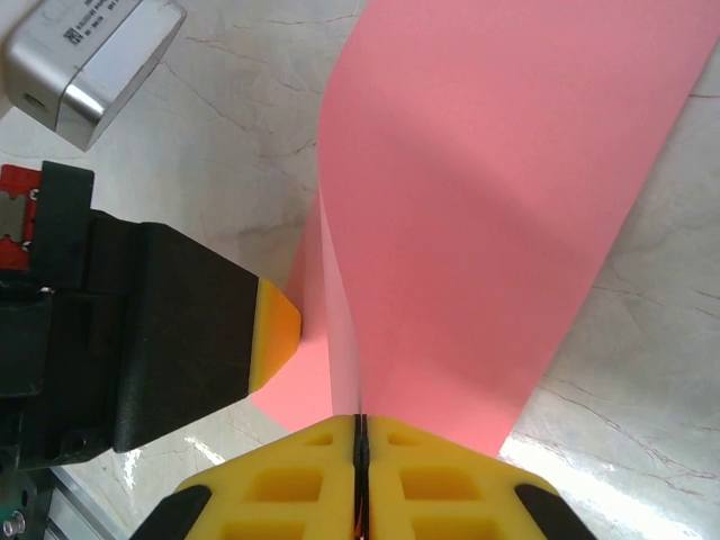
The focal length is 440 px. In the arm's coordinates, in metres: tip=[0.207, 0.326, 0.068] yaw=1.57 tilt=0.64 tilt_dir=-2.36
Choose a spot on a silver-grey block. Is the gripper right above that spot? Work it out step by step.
Silver-grey block: pixel (91, 62)
Where the gripper would land: (444, 373)
Offset right in the image ≈ -0.068 m
Offset up in the image ≈ 0.089 m
Image right, in the arm's axes = (cos(yaw), sin(yaw)) = (cos(1.57), sin(1.57)) = (0.001, 1.000)
Image up, in the arm's axes = (-sin(yaw), cos(yaw)) = (-1.000, 0.001)
Move = offset right × image right + offset up × image up = -0.068 × (0.001, 1.000) + 0.089 × (-1.000, 0.001) = (-0.089, -0.068) m
New position = tip + move = (0.207, 0.326) + (-0.089, -0.068) = (0.118, 0.258) m
Distance to move = √((-0.089)² + (-0.068)²) = 0.112 m
Lined up (within 0.02 m)? 0.112 ≥ 0.02, so no
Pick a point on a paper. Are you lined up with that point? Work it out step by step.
Paper: pixel (484, 203)
Where the gripper would land: (444, 373)
Offset right in the image ≈ 0.014 m
Offset up in the image ≈ 0.054 m
Image right, in the arm's axes = (cos(yaw), sin(yaw)) = (cos(1.57), sin(1.57)) = (0.001, 1.000)
Image up, in the arm's axes = (-sin(yaw), cos(yaw)) = (-1.000, 0.001)
Move = offset right × image right + offset up × image up = 0.014 × (0.001, 1.000) + 0.054 × (-1.000, 0.001) = (-0.054, 0.014) m
New position = tip + move = (0.207, 0.326) + (-0.054, 0.014) = (0.153, 0.340) m
Distance to move = √((-0.054)² + 0.014²) = 0.056 m
Lined up (within 0.02 m)? 0.056 ≥ 0.02, so no
